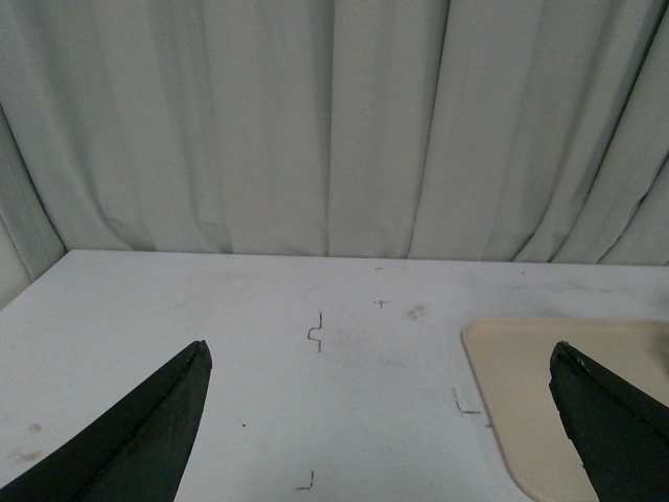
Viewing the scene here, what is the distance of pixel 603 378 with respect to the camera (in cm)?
8.5

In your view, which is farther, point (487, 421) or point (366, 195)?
point (366, 195)

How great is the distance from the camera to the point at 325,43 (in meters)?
0.441

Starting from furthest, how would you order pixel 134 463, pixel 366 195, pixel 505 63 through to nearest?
1. pixel 366 195
2. pixel 505 63
3. pixel 134 463

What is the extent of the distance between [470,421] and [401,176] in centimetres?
29.3

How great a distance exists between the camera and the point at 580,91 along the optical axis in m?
0.465

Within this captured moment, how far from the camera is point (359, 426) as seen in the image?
373 mm

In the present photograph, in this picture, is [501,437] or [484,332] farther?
[484,332]

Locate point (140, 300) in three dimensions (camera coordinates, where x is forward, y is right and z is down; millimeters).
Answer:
(522, -244, 55)

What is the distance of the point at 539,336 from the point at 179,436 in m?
0.476

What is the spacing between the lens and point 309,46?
1.448 ft

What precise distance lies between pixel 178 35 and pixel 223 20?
5.9cm

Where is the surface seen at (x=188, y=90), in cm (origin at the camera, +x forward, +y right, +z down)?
(47.8, -16.8, -19.1)

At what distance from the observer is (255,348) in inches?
17.86

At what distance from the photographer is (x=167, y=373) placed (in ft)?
0.276

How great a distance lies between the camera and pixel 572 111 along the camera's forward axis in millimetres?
478

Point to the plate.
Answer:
(523, 367)

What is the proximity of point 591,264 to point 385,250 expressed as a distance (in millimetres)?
306
